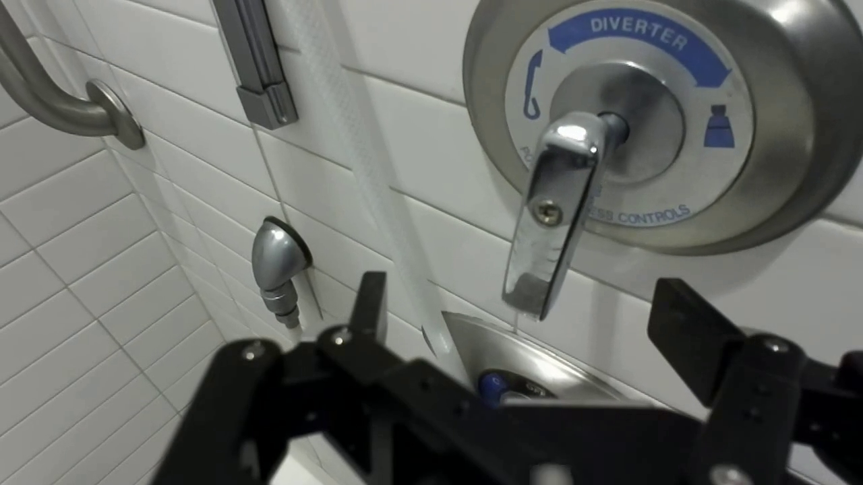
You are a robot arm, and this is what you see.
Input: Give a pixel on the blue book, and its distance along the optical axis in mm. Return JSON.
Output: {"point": null, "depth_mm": null}
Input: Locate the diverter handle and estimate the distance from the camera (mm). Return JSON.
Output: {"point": [543, 236], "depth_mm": 156}
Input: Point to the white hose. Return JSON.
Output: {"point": [398, 222]}
